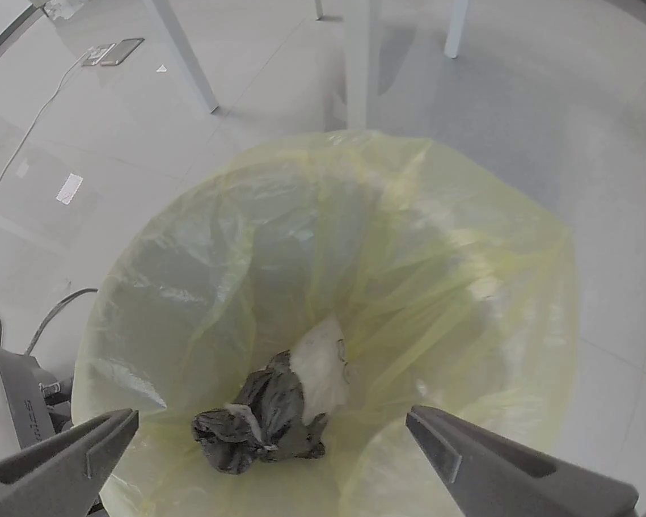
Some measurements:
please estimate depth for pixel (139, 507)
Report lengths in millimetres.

I'd estimate 118mm.

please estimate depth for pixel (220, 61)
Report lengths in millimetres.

I'd estimate 631mm.

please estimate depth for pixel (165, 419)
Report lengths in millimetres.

I'd estimate 197mm.

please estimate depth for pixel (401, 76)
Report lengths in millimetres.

I'd estimate 555mm.

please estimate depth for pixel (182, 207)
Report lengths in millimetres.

I'd estimate 178mm.

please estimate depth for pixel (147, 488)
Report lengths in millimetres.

I'd estimate 135mm.

